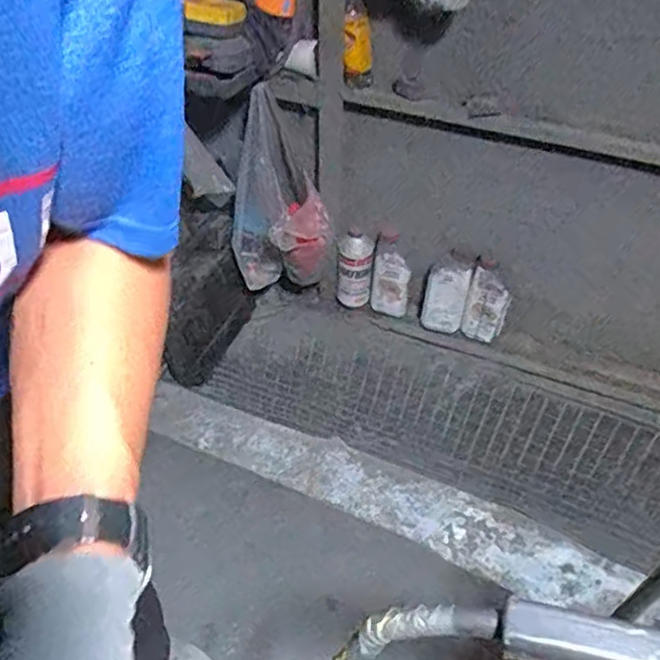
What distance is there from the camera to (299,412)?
1.393 meters

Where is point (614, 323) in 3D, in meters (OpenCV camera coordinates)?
(0.682, -0.016, 1.520)

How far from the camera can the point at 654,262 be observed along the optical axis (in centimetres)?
135.8

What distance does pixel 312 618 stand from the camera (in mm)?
1076

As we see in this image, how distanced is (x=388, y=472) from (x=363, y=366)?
27.3cm

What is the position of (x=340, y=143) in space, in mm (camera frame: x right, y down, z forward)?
(21, -371, 1258)

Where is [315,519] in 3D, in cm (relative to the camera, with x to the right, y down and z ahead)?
(-2.8, 36.6, 122.0)

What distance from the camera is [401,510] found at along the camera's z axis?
1254 mm

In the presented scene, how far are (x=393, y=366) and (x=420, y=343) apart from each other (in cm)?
8.4

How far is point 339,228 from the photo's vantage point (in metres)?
1.396

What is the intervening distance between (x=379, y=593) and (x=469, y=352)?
1.965 feet

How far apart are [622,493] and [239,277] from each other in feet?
3.019

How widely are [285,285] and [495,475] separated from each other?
0.662 meters

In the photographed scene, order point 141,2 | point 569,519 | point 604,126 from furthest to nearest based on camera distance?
point 569,519, point 604,126, point 141,2

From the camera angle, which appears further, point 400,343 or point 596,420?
point 400,343

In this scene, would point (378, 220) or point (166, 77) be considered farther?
point (378, 220)

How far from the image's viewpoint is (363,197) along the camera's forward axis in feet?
4.441

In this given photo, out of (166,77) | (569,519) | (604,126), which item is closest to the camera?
(166,77)

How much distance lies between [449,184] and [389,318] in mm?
375

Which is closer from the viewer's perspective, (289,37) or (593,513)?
(289,37)

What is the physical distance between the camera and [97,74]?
0.241 metres

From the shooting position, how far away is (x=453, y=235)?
53.13 inches

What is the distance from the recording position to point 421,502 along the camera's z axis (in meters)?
1.267
